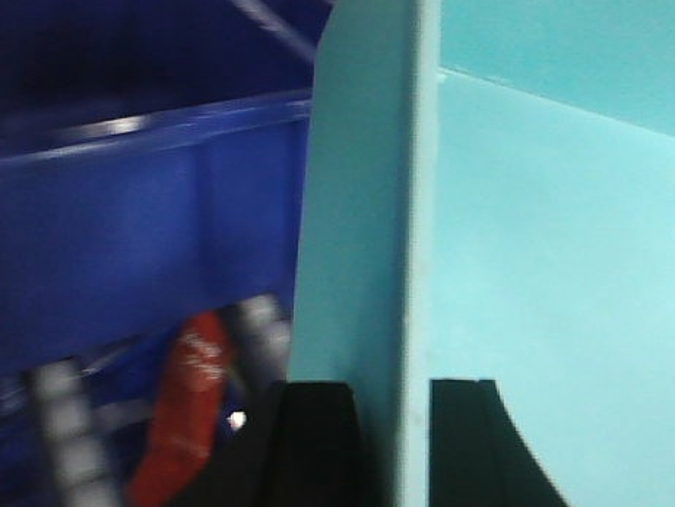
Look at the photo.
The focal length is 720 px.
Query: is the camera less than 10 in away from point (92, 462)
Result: No.
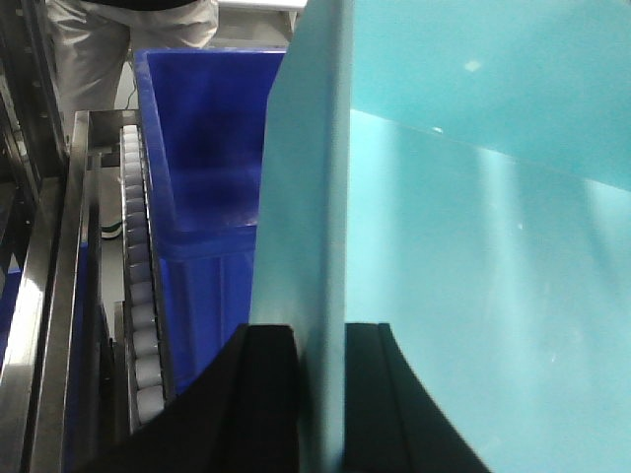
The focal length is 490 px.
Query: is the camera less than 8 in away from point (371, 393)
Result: Yes.
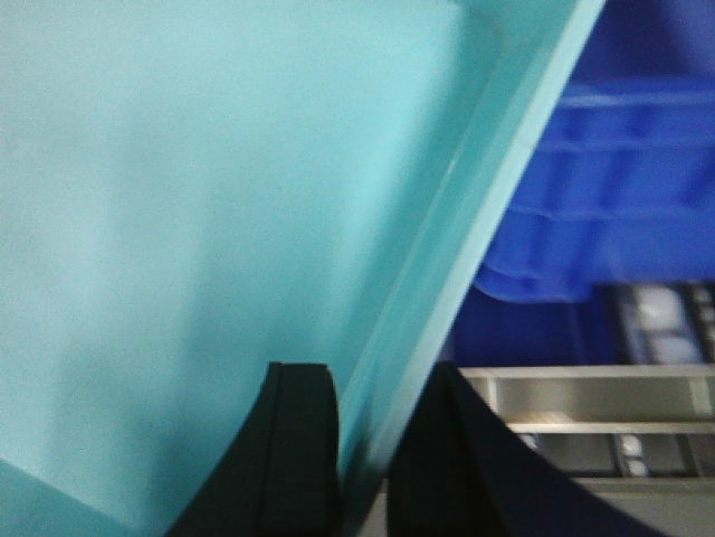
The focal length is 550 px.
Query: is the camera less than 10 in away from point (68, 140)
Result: Yes.
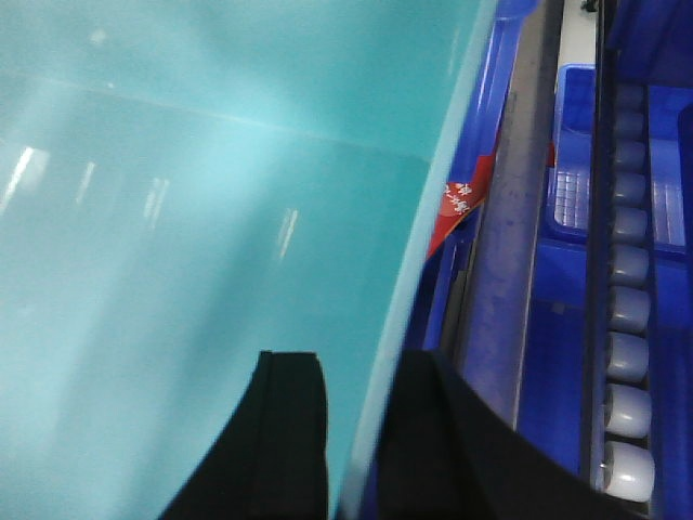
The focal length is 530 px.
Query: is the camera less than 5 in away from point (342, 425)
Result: No.
